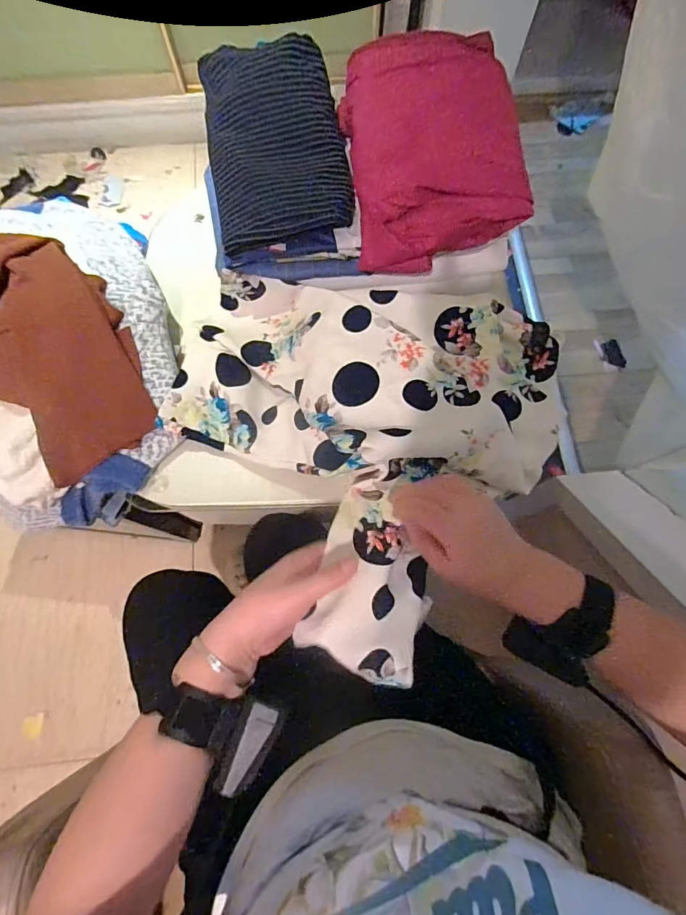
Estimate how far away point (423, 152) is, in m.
0.456
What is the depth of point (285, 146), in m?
0.469
